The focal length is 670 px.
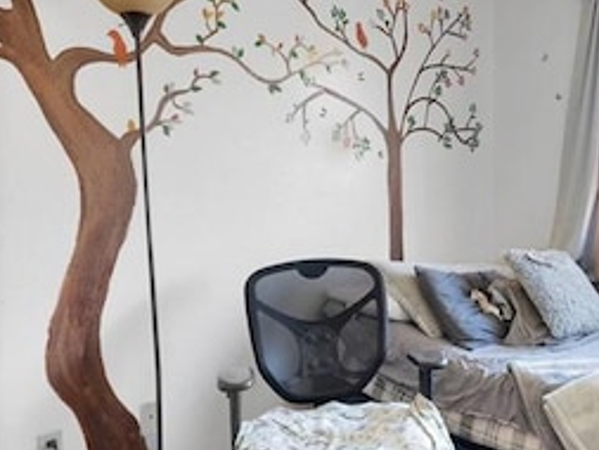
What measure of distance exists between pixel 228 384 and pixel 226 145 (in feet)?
3.36

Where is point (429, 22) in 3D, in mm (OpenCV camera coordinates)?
(728, -1143, 3631)

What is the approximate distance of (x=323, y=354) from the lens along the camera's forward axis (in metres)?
2.55

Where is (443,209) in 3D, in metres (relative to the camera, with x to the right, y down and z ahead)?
(0.84, -0.09, 3.82)

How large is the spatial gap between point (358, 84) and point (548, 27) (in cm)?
131

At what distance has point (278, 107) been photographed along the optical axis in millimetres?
3061

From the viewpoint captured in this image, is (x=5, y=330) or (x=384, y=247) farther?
(x=384, y=247)

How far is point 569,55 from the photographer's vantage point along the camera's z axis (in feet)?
11.8

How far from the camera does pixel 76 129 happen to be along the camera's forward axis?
8.48 ft

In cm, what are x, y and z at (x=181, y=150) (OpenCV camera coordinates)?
(-43, -30, 279)

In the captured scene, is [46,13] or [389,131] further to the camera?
[389,131]

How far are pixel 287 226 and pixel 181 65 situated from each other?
2.75 ft

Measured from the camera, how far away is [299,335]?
8.31ft

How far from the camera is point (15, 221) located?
2.50 m

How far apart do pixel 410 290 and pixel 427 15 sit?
1621 millimetres

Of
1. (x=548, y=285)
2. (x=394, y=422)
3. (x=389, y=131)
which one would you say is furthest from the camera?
(x=389, y=131)

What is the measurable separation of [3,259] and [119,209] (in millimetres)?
383

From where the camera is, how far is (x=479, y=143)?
3972 mm

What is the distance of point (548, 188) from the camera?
12.4 feet

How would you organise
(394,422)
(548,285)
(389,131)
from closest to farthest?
(394,422), (548,285), (389,131)

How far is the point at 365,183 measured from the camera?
3.43m

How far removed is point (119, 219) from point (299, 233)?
812 mm

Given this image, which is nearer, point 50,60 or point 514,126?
point 50,60
